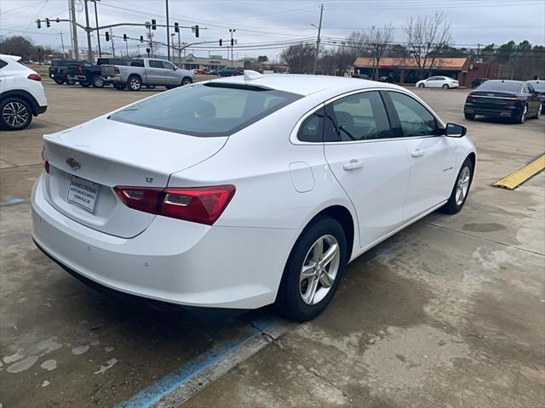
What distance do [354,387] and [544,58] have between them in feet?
277

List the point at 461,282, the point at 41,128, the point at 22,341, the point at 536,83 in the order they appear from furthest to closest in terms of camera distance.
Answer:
1. the point at 536,83
2. the point at 41,128
3. the point at 461,282
4. the point at 22,341

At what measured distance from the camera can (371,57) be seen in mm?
71438

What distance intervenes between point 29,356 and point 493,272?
3.69 metres

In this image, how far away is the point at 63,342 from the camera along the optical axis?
8.97 ft

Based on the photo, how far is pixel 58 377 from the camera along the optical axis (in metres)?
2.44

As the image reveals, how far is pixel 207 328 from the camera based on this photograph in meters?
2.98

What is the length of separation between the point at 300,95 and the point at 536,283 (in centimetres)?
263

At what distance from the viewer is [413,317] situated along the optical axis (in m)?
3.22

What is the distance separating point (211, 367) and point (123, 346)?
57 cm

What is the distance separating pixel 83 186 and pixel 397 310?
2.30m

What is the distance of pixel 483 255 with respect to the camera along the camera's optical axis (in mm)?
4426

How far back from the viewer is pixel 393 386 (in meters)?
2.51

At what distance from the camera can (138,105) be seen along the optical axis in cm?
353

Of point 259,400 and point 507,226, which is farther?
point 507,226

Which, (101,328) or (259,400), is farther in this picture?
(101,328)

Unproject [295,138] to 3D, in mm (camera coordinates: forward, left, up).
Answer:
(2781, -139, 401)

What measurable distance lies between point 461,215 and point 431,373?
3430mm

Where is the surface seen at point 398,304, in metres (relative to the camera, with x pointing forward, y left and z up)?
(3.39, -0.94, -0.76)

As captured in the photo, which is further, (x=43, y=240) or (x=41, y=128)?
(x=41, y=128)

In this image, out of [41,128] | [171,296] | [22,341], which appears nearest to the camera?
[171,296]

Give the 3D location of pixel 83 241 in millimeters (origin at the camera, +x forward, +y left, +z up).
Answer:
(2469, 1035, -207)

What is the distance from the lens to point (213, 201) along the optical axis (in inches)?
88.0
